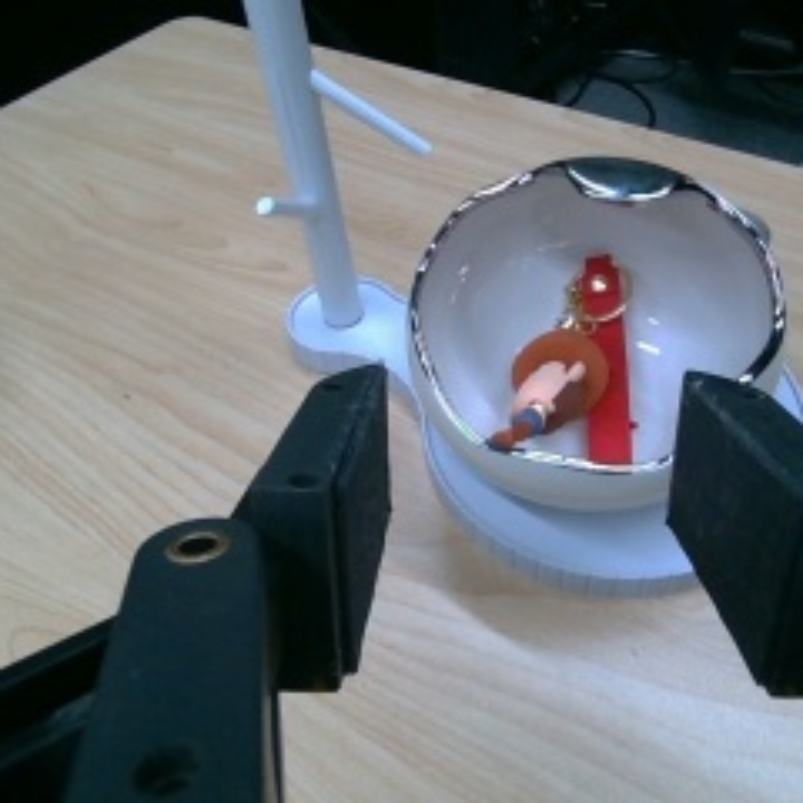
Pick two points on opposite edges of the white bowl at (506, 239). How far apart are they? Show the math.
Physical size ≈ 13.1 cm
Opposite edges: (462, 455), (716, 194)
Apparent size = √((716 - 462)² + (455 - 194)²) = 364 px
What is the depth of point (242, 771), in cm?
4.6
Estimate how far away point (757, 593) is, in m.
0.081
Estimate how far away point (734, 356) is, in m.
0.279
